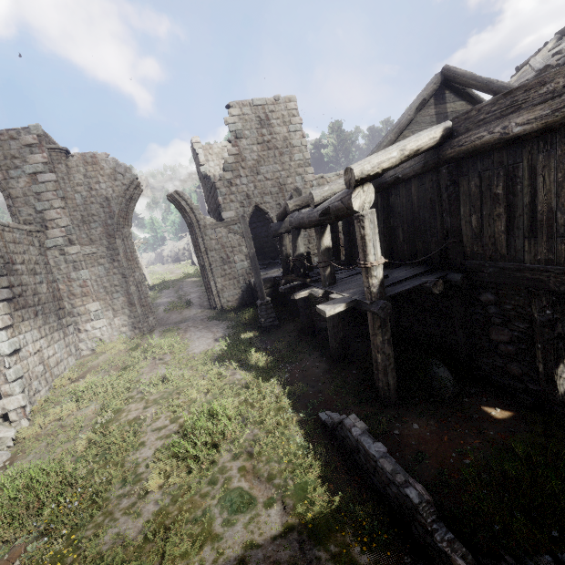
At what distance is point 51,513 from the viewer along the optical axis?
213 inches

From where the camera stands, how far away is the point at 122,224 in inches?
571

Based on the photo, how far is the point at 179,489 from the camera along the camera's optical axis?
5276 millimetres

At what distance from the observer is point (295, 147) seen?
17.4 m

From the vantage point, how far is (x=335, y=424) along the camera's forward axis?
5472 mm

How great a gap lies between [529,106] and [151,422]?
998cm

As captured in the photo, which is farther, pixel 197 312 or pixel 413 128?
pixel 197 312

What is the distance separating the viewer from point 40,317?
11.4m

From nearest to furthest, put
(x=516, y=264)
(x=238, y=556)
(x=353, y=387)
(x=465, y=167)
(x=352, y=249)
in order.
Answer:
(x=238, y=556)
(x=516, y=264)
(x=465, y=167)
(x=353, y=387)
(x=352, y=249)

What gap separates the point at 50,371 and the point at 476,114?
15.1m

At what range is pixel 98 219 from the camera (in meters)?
14.3

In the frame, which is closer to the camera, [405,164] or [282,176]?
[405,164]

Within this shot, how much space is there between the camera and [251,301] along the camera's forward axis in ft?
54.4

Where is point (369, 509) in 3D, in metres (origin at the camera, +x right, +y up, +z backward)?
(1.27, -3.32, -4.28)

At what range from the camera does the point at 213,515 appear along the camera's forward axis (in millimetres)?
4654

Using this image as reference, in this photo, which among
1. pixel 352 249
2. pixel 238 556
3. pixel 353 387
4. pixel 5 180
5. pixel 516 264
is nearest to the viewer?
pixel 238 556

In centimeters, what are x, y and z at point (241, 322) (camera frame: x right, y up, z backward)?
(-199, -189, -1392)

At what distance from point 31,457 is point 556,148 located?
41.1ft

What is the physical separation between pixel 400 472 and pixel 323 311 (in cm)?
317

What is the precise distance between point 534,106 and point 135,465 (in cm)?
967

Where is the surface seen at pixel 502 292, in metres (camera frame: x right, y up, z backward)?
(4.22, -0.18, -5.64)

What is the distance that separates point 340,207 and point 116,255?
12801 mm
